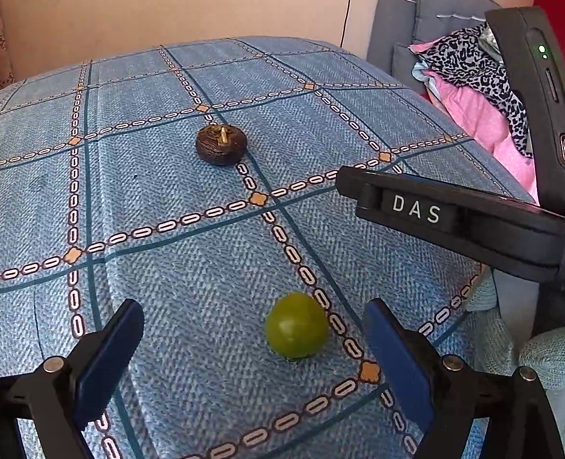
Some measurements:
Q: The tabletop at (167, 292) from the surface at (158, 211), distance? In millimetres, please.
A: 60 millimetres or so.
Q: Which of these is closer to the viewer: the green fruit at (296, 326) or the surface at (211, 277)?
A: It's the green fruit at (296, 326).
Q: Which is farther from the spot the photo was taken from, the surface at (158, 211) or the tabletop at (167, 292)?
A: The surface at (158, 211) sits farther back.
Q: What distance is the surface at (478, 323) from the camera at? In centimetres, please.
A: Looks like 15.9 centimetres.
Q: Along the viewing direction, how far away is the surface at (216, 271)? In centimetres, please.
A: I'd say 16.0 centimetres.
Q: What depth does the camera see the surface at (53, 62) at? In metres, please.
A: Depth: 0.732 metres.
